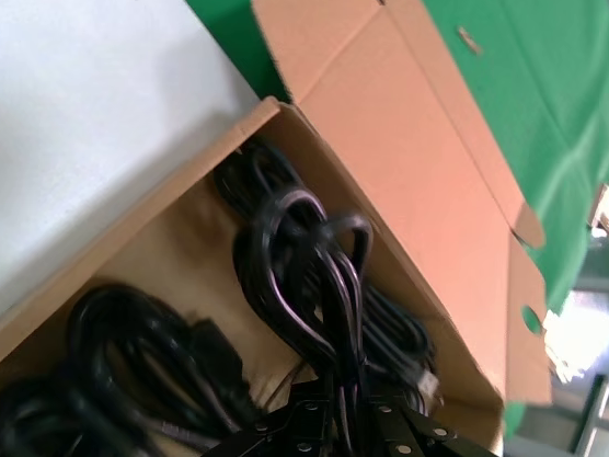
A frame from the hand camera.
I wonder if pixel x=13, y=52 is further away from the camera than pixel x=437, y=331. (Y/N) N
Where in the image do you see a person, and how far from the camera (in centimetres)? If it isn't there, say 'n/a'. n/a
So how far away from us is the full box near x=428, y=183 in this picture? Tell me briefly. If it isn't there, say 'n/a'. Roughly 28.4 cm from the viewpoint.
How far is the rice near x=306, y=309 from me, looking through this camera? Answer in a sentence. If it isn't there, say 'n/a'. n/a
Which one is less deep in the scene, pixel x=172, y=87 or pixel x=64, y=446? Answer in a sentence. Pixel x=64, y=446 is closer.
